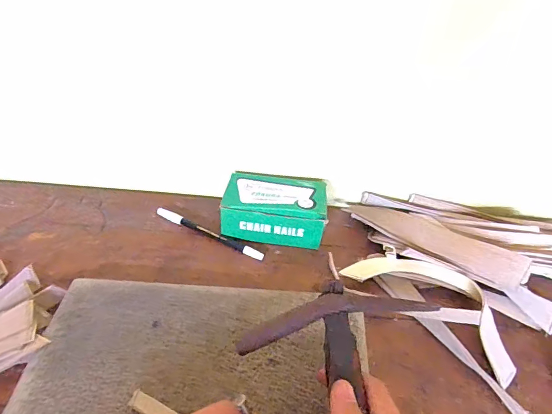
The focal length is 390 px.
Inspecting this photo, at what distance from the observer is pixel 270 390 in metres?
0.325

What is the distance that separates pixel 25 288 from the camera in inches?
15.35

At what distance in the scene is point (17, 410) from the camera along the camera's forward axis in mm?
301

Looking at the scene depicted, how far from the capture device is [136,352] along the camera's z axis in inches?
13.54

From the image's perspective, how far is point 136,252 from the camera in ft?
1.470

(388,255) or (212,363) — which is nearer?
(212,363)

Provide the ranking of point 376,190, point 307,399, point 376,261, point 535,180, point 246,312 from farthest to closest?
point 376,190, point 535,180, point 376,261, point 246,312, point 307,399

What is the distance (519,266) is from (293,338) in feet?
0.815

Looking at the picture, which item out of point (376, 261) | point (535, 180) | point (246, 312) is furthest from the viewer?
point (535, 180)

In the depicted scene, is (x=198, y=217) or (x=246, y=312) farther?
(x=198, y=217)

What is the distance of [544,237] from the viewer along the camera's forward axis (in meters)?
0.448

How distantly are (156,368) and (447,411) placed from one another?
25.7 cm

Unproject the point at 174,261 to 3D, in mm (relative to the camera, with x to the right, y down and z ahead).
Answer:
(-116, 63, 440)

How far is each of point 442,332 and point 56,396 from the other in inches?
13.75

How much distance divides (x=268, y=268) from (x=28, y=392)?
0.795 feet

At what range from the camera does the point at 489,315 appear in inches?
14.73

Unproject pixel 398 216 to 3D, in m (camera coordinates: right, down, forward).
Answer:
(0.152, 0.012, 0.476)

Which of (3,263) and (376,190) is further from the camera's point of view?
(376,190)

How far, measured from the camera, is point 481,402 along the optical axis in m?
0.341

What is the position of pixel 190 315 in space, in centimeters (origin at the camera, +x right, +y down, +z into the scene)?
(-8.2, 10.5, 37.2)

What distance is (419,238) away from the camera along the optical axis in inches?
17.89

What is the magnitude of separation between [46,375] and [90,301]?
0.074 metres

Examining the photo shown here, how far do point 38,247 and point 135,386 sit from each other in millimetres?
227
